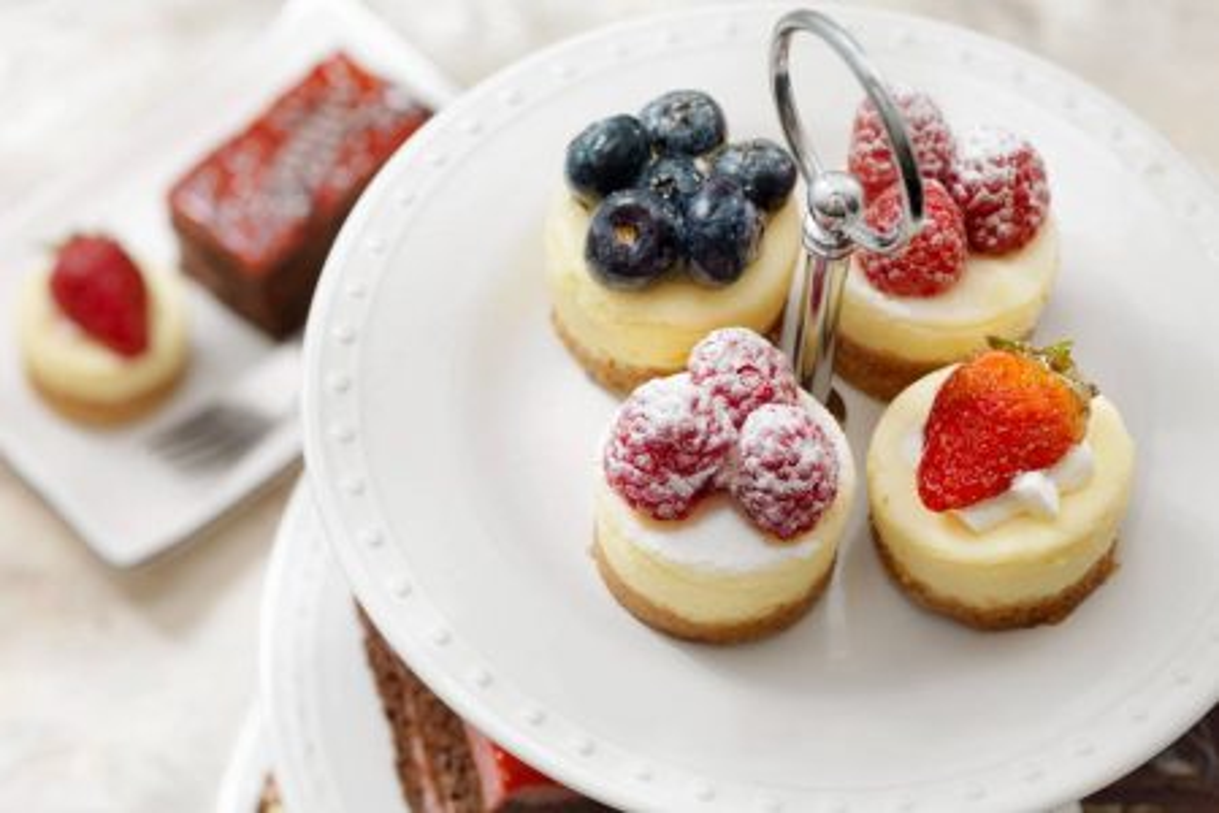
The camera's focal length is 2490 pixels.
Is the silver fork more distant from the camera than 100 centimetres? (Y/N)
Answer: N
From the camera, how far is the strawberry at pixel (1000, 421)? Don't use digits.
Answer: forty-six centimetres
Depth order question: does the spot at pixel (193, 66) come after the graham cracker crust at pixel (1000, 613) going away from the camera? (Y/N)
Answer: Y
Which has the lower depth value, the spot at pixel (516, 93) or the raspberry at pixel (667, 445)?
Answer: the raspberry at pixel (667, 445)
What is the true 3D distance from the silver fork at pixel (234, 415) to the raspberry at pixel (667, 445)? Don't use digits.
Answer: twenty-eight centimetres
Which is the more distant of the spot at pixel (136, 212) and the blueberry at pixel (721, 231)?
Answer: the spot at pixel (136, 212)
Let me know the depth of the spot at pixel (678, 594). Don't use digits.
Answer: forty-six centimetres
